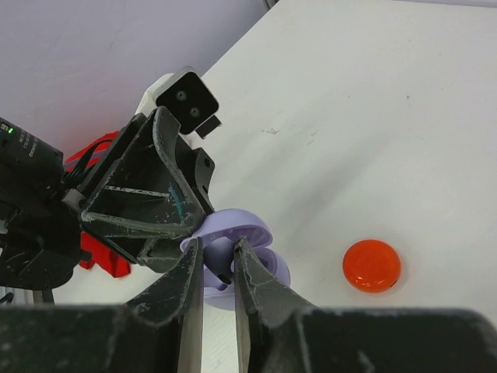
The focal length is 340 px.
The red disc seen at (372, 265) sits 296 mm from the camera.
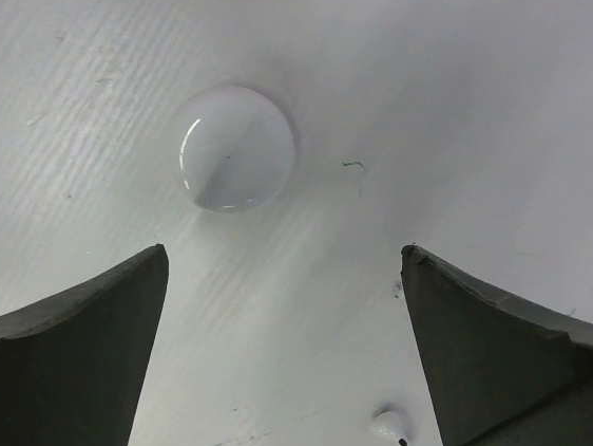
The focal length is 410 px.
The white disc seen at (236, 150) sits 170 mm from the camera.
